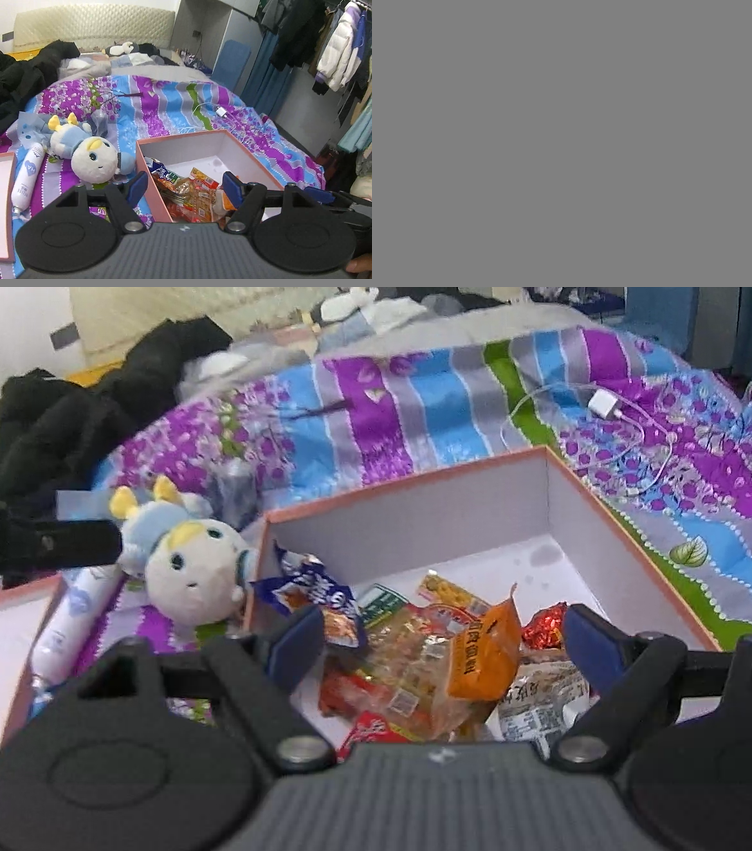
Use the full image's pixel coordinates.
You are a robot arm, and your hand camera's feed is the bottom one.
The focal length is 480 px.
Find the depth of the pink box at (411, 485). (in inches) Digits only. 19.3
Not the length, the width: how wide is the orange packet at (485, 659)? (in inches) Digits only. 1.9
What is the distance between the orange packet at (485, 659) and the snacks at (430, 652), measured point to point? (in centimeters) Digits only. 10.5
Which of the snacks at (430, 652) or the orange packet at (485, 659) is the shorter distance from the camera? orange packet
